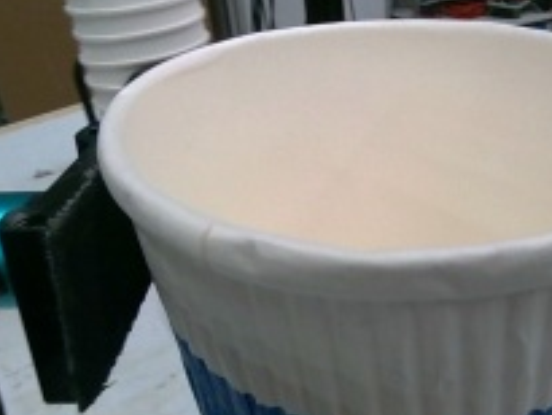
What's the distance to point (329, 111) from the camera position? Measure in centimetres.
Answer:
Roughly 9.9 centimetres.
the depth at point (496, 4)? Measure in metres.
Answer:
Roughly 2.733 metres.
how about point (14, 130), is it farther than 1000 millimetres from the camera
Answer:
No.
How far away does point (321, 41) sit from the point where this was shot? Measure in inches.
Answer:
Roughly 3.8 inches.
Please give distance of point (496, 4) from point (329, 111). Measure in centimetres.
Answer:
Roughly 301.0 centimetres.
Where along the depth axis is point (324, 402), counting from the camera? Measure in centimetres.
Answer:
Roughly 6.3 centimetres.
